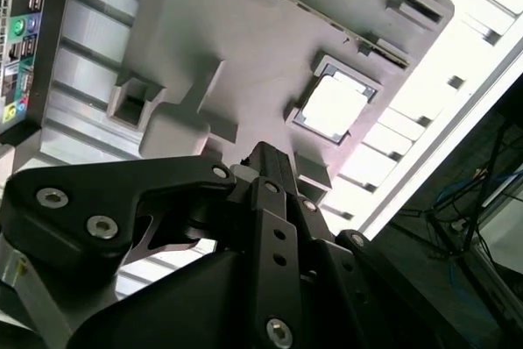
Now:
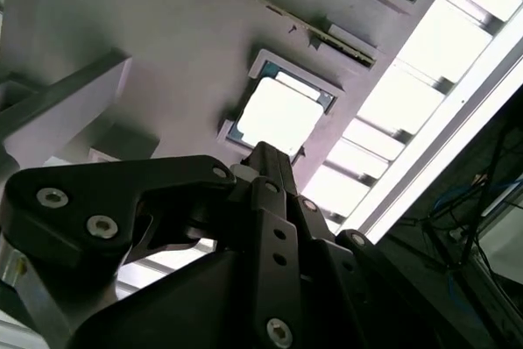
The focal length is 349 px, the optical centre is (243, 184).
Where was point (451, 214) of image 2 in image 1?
[453, 206]
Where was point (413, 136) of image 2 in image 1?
[431, 121]
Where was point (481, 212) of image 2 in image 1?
[481, 203]
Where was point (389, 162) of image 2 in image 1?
[412, 142]
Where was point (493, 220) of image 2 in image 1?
[493, 212]
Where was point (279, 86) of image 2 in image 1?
[335, 82]
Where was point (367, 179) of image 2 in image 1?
[394, 155]
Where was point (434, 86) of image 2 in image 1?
[449, 82]
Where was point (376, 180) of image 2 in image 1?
[401, 156]
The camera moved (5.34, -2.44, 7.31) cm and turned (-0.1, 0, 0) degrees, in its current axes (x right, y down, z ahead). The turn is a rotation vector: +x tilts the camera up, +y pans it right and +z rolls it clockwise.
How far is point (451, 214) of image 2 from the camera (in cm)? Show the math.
In image 1: (453, 206)
Lens distortion: small
Without the rotation = (453, 206) rotated by (0.1, 0, 0) degrees = (453, 205)
Shift in y = 205 - 214 = -9 px, too small to triangulate
Estimated depth ≈ 117.5 cm
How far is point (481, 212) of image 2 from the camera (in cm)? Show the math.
In image 1: (481, 203)
Lens distortion: small
Without the rotation = (481, 203) rotated by (0.1, 0, 0) degrees = (481, 202)
Shift in y = 202 - 212 = -10 px
Pixels from centre = 202 - 184 = 18 px
Depth = (focal length · move down - pixels from centre · move ahead) / shift = (349 · (-2.44) - 18 · 7.31) / (-10) = (-851.56 - 131.58) / (-10) = -983.14 / (-10) = 98.3 cm
